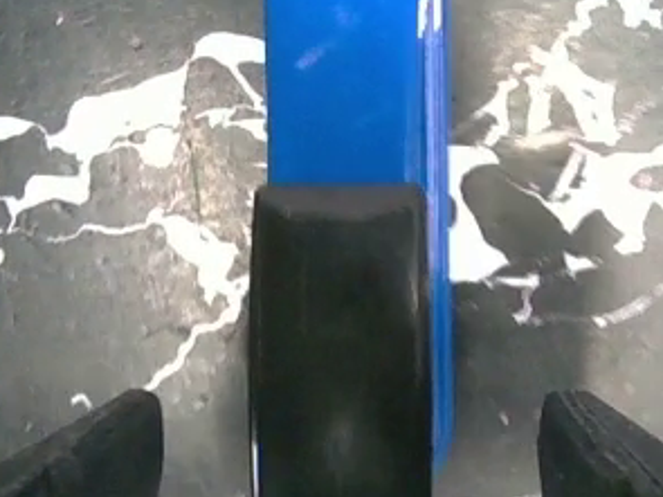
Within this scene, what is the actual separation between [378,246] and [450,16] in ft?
0.21

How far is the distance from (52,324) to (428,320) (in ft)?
0.32

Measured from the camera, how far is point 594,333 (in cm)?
18.0

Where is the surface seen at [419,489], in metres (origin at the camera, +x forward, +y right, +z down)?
(0.128, 0.013, 0.036)

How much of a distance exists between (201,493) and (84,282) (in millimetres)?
53

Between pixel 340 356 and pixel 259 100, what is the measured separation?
71 millimetres

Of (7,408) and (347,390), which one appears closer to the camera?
(347,390)

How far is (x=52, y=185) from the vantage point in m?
0.19

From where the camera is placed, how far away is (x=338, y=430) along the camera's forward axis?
127mm

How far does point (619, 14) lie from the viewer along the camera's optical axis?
17.0 centimetres

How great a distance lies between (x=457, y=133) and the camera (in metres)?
0.18

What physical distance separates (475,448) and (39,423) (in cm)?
9.6

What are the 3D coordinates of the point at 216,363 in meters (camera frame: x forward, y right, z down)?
(0.190, -0.024, 0.025)

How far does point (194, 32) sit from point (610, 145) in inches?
3.35

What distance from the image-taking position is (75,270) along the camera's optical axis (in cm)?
19.0

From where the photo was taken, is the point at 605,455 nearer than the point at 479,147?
Yes

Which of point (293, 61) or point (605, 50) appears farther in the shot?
point (605, 50)

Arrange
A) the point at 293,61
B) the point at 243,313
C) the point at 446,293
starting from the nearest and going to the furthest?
the point at 293,61, the point at 446,293, the point at 243,313

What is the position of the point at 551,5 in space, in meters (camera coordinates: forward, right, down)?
(0.171, 0.043, -0.047)

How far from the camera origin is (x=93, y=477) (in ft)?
0.39

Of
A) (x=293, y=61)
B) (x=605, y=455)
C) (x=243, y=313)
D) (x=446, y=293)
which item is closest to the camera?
(x=605, y=455)

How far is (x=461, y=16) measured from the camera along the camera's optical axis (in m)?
0.17

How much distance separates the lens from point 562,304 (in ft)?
0.59
